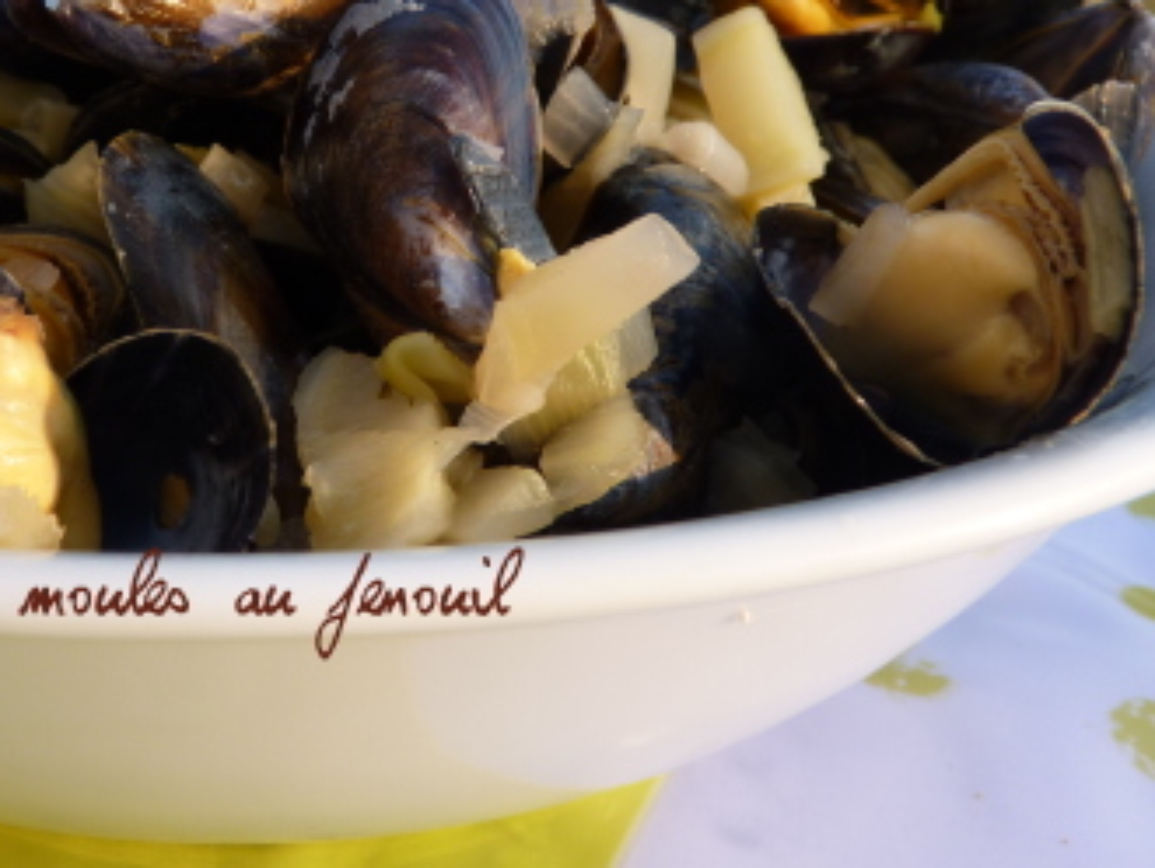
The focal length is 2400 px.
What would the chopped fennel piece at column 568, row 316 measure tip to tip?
~2.9 cm.
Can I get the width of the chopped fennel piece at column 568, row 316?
~1.0 cm.
